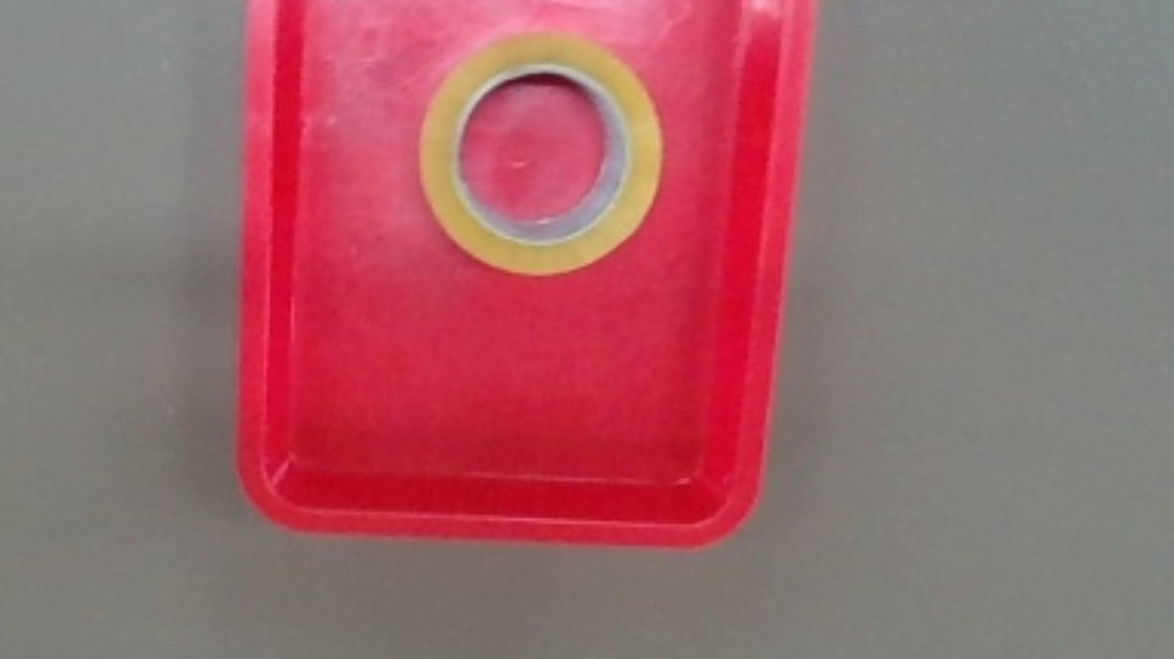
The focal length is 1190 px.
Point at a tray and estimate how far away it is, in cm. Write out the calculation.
Pixel: (464, 13)
Edge pixels: (246, 183), (788, 213)
Span in pixels = sqrt((788 - 246)**2 + (213 - 183)**2) = 543 px
Actual span ~ 26.2 cm
Distance = focal length * actual span / span in pixels = 1190 * 26.2 / 543 = 57.4 cm
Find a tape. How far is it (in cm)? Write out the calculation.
Pixel: (559, 243)
Edge pixels: (421, 154), (660, 154)
Span in pixels = 660 - 421 = 239 px
Actual span ~ 11.3 cm
Distance = focal length * actual span / span in pixels = 1190 * 11.3 / 239 = 56.3 cm
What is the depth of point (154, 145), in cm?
59.0
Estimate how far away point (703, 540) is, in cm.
60.8
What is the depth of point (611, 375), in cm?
61.8
